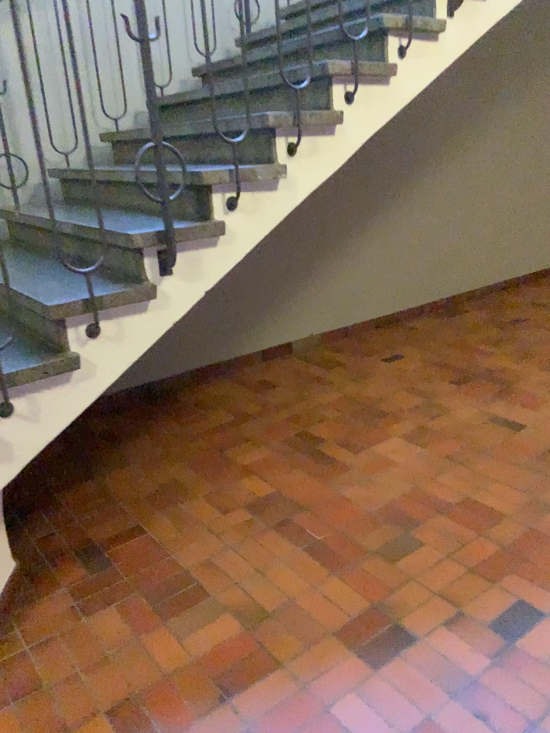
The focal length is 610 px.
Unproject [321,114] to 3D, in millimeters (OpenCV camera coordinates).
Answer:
(179, -930, 2322)

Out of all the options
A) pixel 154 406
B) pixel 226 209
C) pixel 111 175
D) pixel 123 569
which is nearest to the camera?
pixel 226 209

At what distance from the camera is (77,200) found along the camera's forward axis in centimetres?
273

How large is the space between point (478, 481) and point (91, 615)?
1766 mm

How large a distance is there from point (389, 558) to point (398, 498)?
0.42 metres

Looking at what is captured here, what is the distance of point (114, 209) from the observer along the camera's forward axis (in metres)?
2.50

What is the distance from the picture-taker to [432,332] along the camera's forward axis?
4938mm

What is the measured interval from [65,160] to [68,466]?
5.44ft

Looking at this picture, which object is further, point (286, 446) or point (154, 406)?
point (154, 406)

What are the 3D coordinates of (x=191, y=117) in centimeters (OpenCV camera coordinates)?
(-39, -114, 287)

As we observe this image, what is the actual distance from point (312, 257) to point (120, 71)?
1.92 metres

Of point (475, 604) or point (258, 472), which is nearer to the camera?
point (475, 604)

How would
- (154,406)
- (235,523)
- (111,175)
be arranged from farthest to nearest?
1. (154,406)
2. (111,175)
3. (235,523)

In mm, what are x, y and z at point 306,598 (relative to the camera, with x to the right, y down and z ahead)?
(117, 854, 2168)

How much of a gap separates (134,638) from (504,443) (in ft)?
6.75

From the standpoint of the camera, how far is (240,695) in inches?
71.1

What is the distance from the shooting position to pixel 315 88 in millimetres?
2330

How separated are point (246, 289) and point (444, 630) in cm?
285

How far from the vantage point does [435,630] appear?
2002 mm

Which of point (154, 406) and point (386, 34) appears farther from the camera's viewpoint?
point (154, 406)

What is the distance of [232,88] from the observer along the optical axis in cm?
277

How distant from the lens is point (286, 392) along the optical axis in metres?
3.93

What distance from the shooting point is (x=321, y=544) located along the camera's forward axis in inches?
96.6
